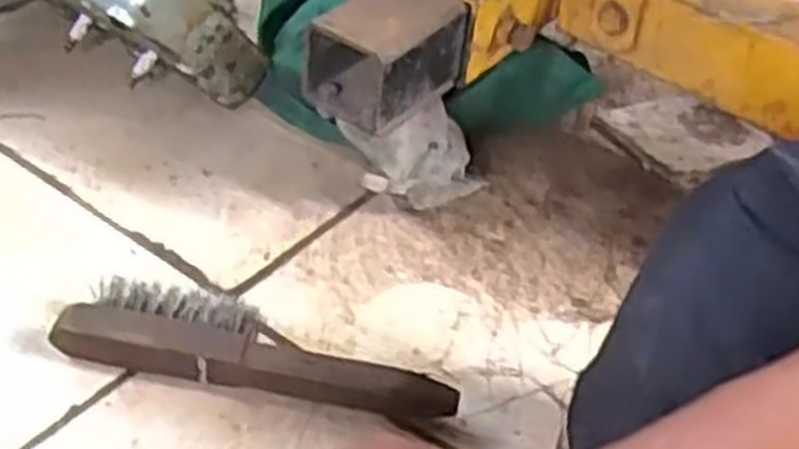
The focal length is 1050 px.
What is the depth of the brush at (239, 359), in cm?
64.4
